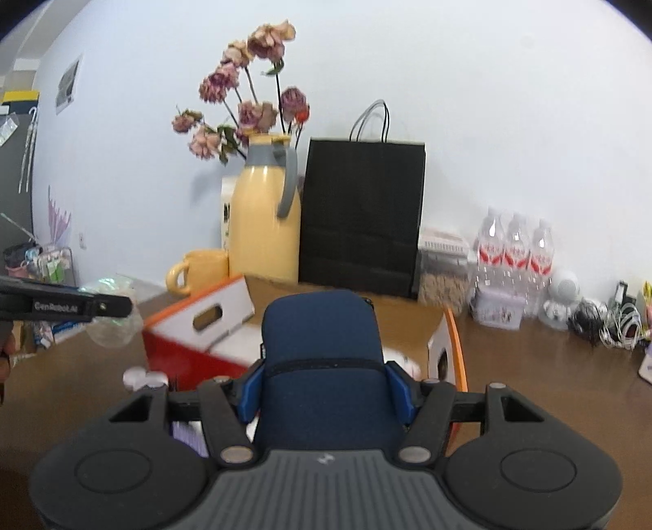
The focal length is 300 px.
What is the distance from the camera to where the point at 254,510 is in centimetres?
4.0

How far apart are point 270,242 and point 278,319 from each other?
1.378 feet

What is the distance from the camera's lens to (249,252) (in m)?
0.540

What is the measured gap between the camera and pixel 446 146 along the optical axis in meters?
0.591

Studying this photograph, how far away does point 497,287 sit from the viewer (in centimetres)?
56.6

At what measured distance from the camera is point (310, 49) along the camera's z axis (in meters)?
0.611

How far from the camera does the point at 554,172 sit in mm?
508

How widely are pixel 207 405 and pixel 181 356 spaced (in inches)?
8.95

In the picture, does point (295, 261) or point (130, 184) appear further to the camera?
point (130, 184)

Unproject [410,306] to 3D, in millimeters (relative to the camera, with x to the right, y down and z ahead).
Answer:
(121, 17, 423)

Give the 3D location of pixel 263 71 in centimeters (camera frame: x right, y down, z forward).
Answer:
(-17.7, -62.5, 67.2)

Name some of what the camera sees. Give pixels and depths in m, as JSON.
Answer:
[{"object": "dark blue soft case", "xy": [321, 359], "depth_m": 0.120}, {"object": "lavender tub", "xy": [499, 309], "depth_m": 0.524}, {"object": "box", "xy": [200, 321], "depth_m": 0.394}]

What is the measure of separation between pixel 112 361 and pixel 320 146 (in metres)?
0.559

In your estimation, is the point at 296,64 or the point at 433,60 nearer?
the point at 433,60

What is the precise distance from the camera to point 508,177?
0.558 meters

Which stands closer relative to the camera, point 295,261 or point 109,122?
point 295,261

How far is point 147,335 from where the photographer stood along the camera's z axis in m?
0.283

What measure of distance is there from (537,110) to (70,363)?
100.7 centimetres
